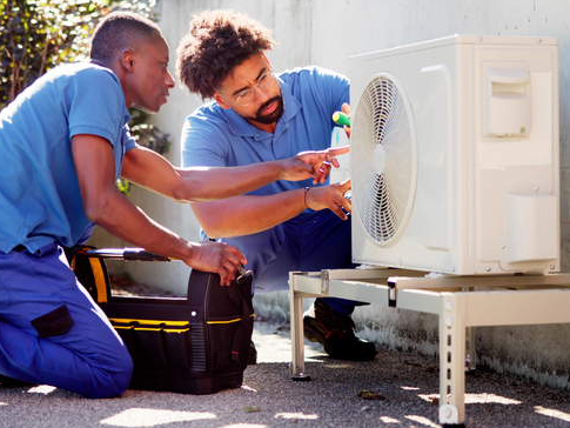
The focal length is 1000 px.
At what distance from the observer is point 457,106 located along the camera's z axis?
283 centimetres

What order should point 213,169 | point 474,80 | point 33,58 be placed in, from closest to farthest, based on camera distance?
point 474,80
point 213,169
point 33,58

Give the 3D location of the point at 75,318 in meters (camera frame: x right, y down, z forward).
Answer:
(-0.69, 0.35, 3.33)

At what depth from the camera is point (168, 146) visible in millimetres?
6943

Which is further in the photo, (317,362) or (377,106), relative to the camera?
(317,362)

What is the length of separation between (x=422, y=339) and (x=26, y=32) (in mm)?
3418

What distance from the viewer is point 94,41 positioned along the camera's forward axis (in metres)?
3.68

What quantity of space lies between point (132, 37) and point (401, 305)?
142 centimetres

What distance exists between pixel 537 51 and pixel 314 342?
2.23 meters

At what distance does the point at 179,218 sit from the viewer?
656cm

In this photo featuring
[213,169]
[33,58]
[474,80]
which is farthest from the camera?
[33,58]

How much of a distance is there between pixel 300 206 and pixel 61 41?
10.7ft

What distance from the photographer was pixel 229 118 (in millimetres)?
4128

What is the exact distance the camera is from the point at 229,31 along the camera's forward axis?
395cm

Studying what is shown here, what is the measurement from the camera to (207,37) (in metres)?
3.97

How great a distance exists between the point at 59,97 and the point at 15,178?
0.31 metres

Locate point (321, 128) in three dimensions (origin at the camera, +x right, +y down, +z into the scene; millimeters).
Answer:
(153, -358, 4185)

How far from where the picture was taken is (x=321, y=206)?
374cm

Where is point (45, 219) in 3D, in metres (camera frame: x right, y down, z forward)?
(-0.81, 0.02, 3.40)

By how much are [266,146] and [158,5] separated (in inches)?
143

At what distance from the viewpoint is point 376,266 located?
3.45 meters

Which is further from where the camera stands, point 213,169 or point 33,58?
point 33,58
